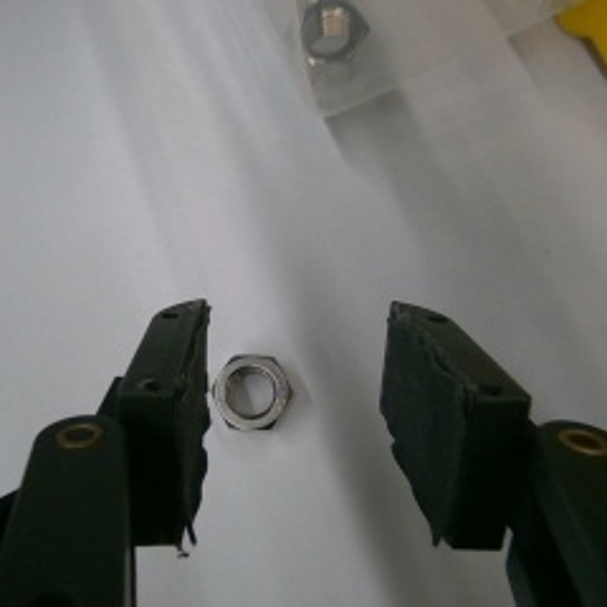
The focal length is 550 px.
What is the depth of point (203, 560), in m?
0.157
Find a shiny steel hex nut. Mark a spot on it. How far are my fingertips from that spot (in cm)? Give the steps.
Where the fingertips would meet: pixel (285, 335), depth ≈ 11.2 cm
Shiny steel hex nut: pixel (244, 365), depth ≈ 16.2 cm
Ahead = object depth - fingertip depth = 16.2 - 11.2 = 5.0 cm
Right of the fingertips ≈ -0.8 cm
Down from the fingertips ≈ 1.2 cm
Distance = √(ahead² + right² + down²) = √(5.0² + (-0.8)² + 1.2²) = 5.2 cm
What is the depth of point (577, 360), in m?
0.157
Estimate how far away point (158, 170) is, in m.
0.191
